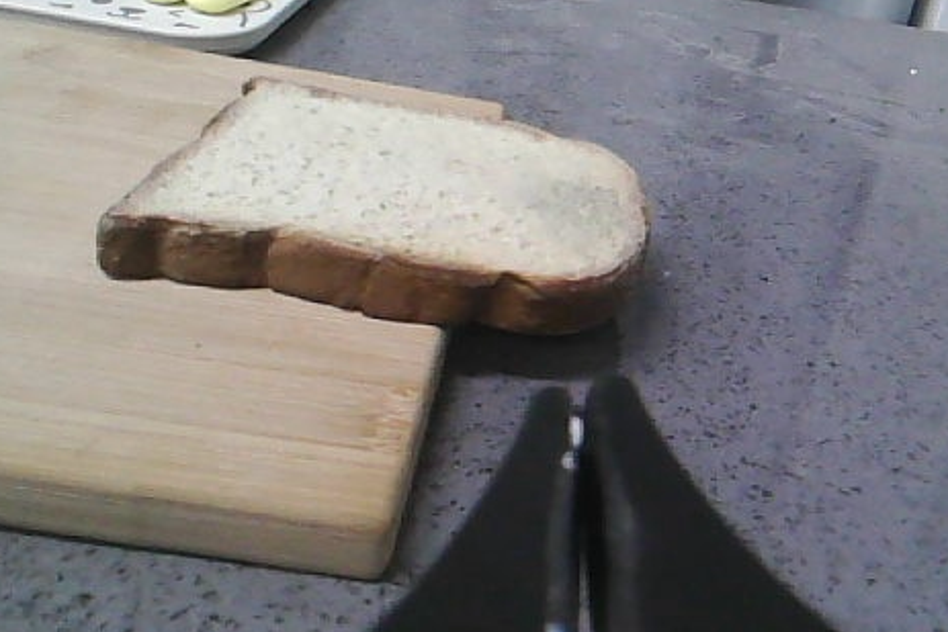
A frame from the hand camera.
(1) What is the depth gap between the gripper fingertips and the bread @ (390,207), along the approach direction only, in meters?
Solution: About 0.161 m along the axis.
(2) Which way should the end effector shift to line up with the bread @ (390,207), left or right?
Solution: That's left.
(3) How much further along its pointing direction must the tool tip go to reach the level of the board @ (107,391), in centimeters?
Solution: Close to 8.8 cm.
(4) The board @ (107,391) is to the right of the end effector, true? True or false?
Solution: false
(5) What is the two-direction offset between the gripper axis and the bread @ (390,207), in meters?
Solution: Go 0.055 m to the left and 0.034 m down.
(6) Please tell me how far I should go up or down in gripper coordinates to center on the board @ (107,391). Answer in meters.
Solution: The TCP, moving up or down in the tool frame to center on the board @ (107,391), needs to go 0.046 m down.
